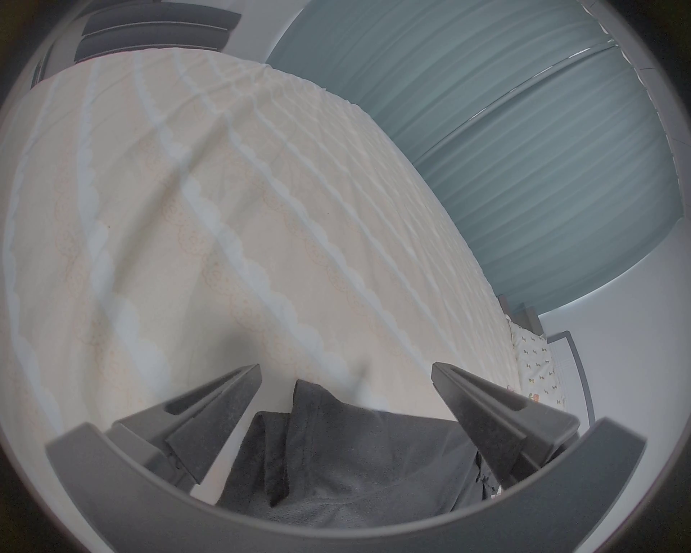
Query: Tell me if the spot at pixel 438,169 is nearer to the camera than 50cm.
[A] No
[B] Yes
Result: A
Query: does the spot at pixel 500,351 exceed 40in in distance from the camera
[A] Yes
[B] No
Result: B
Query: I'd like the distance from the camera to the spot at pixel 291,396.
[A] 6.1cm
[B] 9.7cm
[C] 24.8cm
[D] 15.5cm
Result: B
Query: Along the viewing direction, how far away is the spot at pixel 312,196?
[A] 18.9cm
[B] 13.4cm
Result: A
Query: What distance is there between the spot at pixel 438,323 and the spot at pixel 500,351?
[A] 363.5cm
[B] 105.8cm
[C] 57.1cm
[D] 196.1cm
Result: C
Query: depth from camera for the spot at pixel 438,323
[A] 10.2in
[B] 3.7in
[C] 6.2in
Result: A
